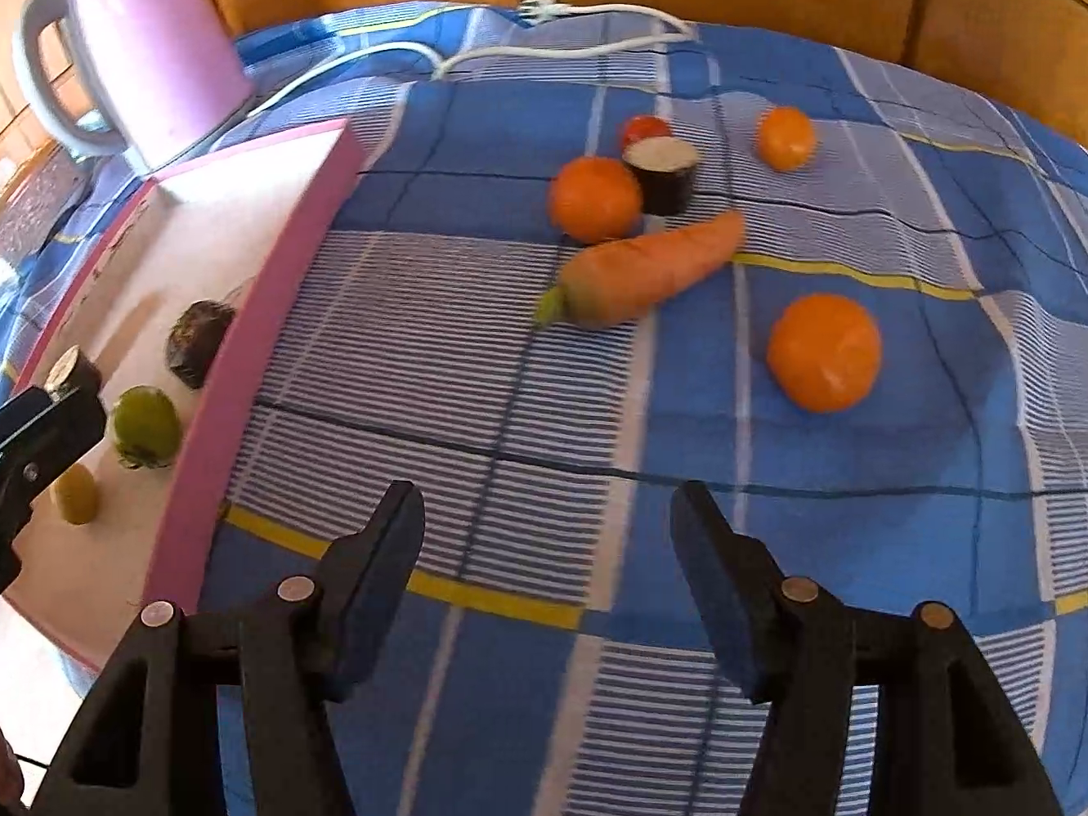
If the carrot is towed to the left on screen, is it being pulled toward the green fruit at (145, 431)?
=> yes
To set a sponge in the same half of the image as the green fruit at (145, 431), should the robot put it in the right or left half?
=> left
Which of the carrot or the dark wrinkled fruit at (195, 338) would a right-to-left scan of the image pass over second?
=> the dark wrinkled fruit
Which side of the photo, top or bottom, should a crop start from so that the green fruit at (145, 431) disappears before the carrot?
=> bottom
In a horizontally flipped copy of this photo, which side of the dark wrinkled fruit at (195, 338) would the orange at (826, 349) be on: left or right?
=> left
